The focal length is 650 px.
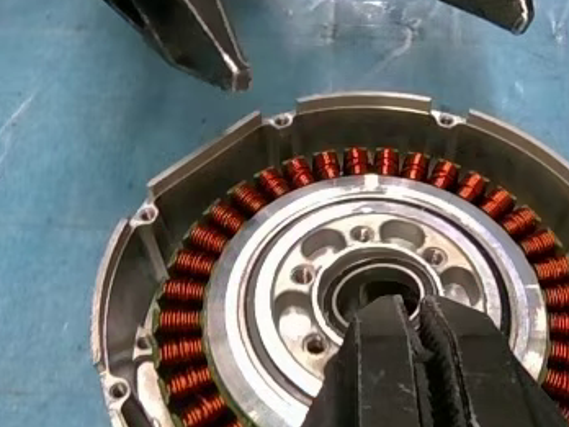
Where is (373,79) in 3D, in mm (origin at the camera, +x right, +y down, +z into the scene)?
(28, -41, 201)

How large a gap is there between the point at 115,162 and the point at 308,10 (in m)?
0.089

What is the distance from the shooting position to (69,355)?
0.145m

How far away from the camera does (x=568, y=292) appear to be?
0.111m

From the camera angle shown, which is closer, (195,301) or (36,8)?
(195,301)

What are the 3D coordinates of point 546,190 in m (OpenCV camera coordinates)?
(0.052, -0.004, 0.124)

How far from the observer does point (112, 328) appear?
106 mm

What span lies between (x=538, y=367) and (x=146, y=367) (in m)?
0.066

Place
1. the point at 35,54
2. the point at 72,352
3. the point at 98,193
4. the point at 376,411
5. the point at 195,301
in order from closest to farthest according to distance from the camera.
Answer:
the point at 376,411 < the point at 195,301 < the point at 72,352 < the point at 98,193 < the point at 35,54

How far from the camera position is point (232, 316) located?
0.361 ft

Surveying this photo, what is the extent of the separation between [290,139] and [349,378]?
74 millimetres

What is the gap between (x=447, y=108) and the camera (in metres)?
0.191

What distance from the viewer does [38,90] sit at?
0.662ft

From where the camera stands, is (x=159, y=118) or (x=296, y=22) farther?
(x=296, y=22)

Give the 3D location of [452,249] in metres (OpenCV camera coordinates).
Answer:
(0.031, 0.007, 0.116)

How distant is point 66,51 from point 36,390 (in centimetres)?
11.7

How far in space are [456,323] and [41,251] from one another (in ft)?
0.387

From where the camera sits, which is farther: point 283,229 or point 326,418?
point 283,229

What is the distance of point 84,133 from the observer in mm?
189

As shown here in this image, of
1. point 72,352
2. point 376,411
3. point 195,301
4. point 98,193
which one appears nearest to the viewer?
point 376,411

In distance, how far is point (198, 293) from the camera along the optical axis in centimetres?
11.6

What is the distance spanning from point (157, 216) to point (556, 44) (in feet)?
0.508

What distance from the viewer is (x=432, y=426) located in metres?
0.064
